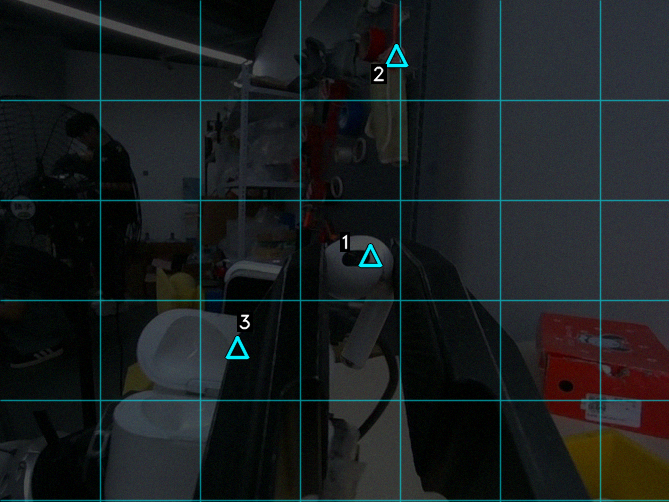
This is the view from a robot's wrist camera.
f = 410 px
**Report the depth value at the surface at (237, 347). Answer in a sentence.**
The camera is separated from the surface at (237, 347) by 6.8 cm.

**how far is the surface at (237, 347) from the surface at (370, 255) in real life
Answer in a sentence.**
Between the surface at (370, 255) and the surface at (237, 347), the distance is 4.2 cm.

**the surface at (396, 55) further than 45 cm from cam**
yes

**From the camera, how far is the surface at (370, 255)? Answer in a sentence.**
The camera sees the surface at (370, 255) at a depth of 9.9 cm.

